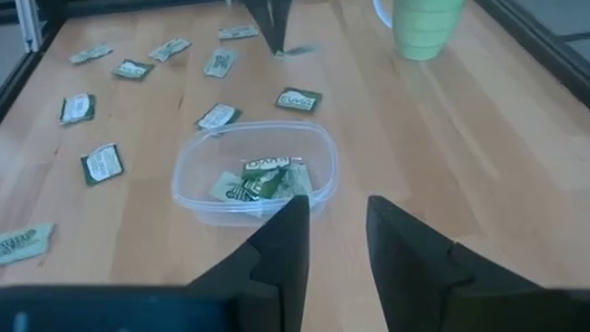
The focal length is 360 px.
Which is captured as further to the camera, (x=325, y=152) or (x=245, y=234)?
(x=325, y=152)

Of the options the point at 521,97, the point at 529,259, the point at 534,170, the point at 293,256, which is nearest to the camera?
the point at 293,256

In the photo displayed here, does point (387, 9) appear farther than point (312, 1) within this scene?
No

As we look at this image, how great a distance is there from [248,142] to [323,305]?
175 millimetres

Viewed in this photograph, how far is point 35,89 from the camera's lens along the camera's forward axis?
19.90 inches

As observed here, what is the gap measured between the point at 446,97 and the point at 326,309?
29.7cm

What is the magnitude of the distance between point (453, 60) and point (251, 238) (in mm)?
496

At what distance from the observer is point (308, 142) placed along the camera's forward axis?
1.197 ft

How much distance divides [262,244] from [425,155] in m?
0.34

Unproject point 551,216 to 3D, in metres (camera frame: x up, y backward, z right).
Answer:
(-0.046, -0.321, 0.232)

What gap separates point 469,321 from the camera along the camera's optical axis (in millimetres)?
52

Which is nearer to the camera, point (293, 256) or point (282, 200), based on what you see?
point (293, 256)

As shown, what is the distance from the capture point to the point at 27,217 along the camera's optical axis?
1.179 ft

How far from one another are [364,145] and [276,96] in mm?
137

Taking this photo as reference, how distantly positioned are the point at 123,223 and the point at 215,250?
3.87 inches

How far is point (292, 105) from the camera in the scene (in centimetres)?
44.5

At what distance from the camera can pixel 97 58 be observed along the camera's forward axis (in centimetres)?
55.0

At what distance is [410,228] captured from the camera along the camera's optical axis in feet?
0.27

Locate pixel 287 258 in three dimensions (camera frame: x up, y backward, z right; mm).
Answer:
(-17, -68, -1)

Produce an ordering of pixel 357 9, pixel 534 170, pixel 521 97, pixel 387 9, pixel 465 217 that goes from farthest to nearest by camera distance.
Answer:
pixel 357 9 > pixel 387 9 > pixel 521 97 > pixel 534 170 > pixel 465 217

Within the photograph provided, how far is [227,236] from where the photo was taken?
0.33 meters

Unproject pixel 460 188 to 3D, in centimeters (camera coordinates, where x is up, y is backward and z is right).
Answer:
(-2.2, -34.8, 16.1)

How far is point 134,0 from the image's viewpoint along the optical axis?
0.65 m
